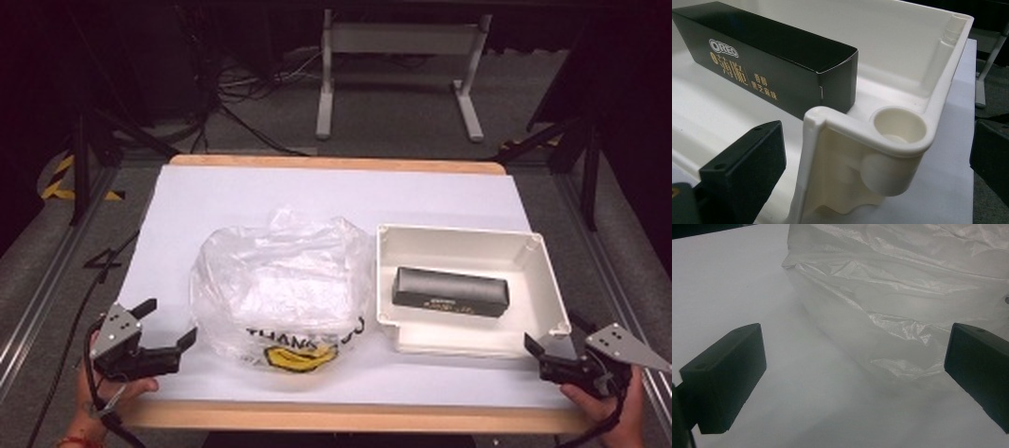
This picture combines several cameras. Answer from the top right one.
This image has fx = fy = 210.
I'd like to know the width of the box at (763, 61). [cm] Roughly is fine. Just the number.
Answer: 7
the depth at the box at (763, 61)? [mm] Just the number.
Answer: 154
